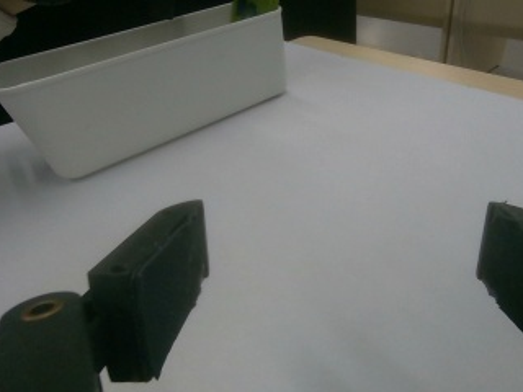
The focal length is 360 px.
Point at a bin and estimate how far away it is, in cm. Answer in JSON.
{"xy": [152, 90], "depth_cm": 33.4}
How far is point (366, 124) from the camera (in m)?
0.363
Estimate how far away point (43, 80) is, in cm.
28.0
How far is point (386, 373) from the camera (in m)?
0.176
